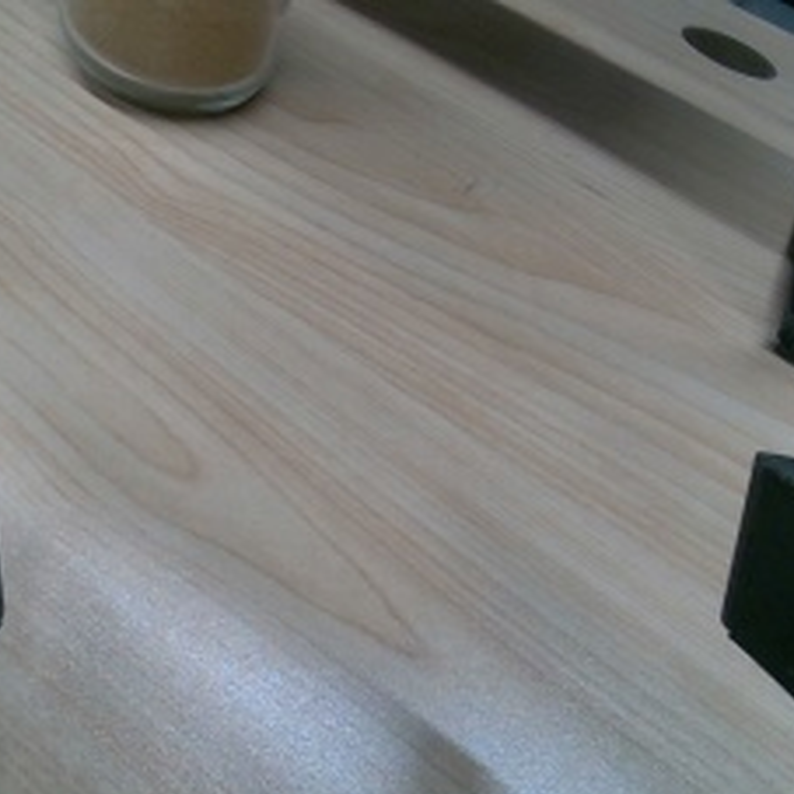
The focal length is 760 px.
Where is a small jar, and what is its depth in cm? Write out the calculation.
Position in the image: (176, 43)
Endpoints: (75, 57), (278, 57)
Apparent size = 278 - 75 = 203 px
True size ≈ 4.3 cm
Depth = focal length × true size / apparent size = 760 × 4.3 / 203 = 16.1 cm
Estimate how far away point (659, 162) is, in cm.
20.9
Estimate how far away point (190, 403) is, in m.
0.114
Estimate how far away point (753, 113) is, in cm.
25.3
